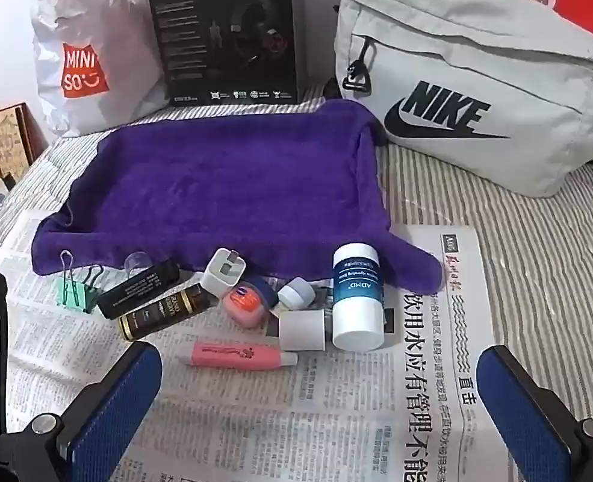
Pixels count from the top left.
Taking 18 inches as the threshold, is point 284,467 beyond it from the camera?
no
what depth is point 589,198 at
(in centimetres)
34.8 centimetres
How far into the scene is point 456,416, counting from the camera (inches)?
8.3 inches
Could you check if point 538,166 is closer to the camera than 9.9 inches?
no
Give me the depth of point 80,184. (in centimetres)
37.3 centimetres
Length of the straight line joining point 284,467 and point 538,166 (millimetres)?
362 millimetres
